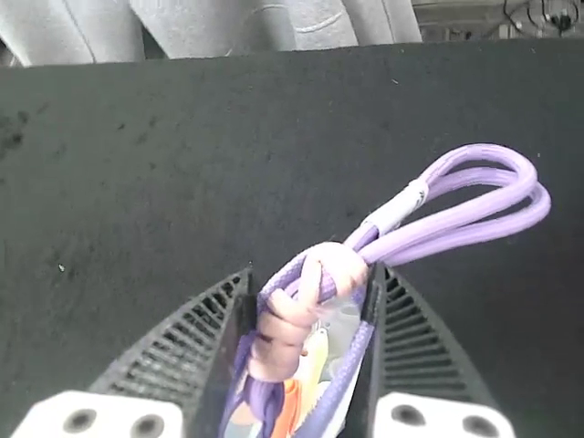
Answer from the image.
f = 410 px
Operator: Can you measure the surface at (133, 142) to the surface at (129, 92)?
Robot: Looks like 6.0 centimeters.
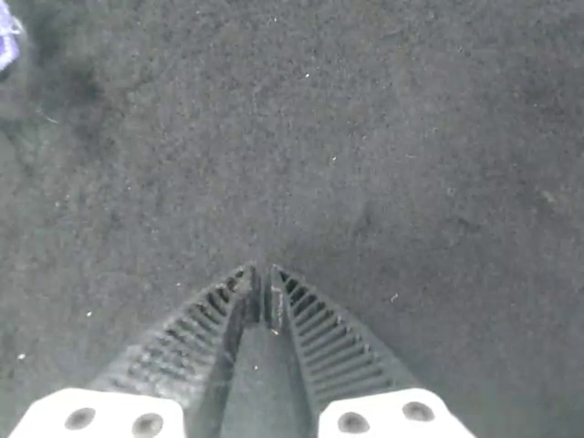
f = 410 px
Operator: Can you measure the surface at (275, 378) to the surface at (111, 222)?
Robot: Looks like 8.8 centimeters.
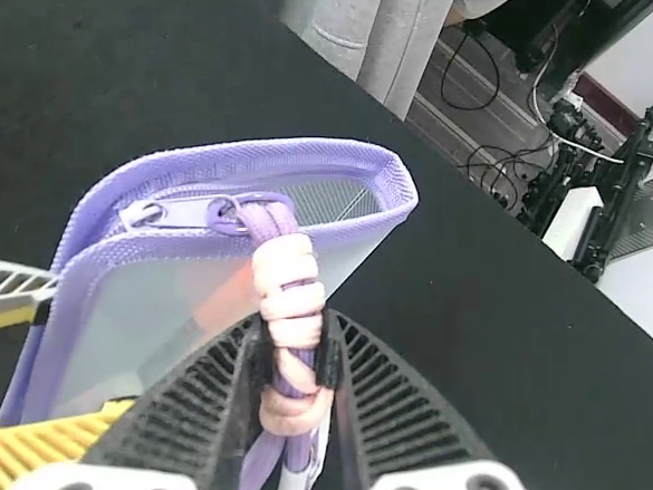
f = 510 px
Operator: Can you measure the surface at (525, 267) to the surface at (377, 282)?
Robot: Looks like 13.7 centimeters.
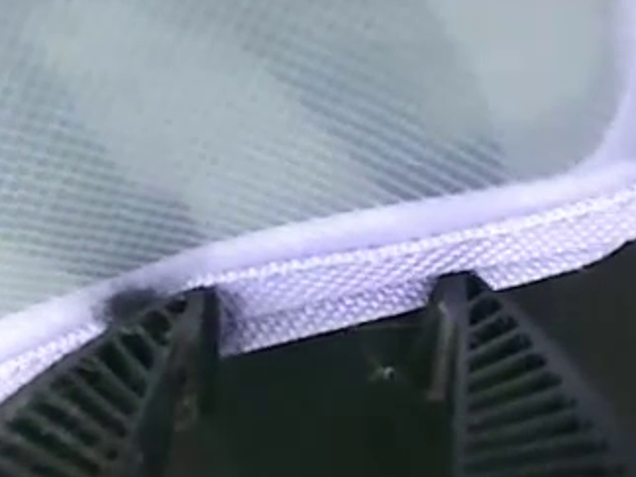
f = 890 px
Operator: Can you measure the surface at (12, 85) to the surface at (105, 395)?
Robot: Looks like 5.2 centimeters.
